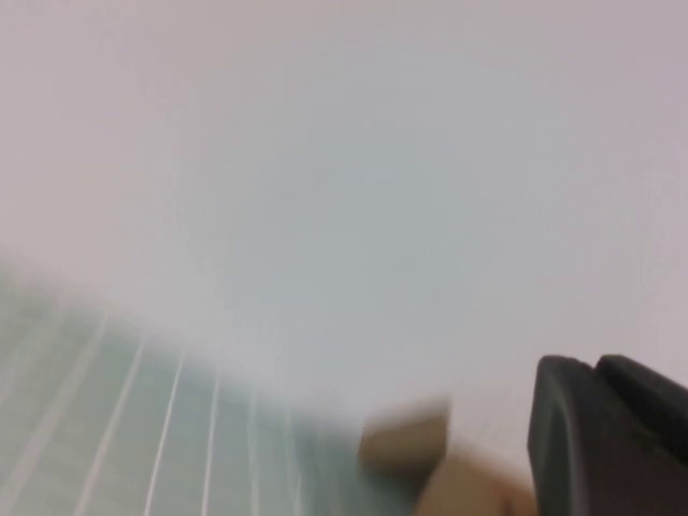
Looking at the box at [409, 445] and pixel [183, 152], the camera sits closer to pixel [183, 152].
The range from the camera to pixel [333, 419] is 0.687 meters.
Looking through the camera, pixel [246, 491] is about 0.566 meters away.
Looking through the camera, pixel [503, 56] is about 0.575 meters away.
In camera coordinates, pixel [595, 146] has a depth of 0.613 meters.
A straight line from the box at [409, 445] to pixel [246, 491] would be 0.186 meters long.
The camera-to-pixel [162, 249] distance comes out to 0.615 meters.
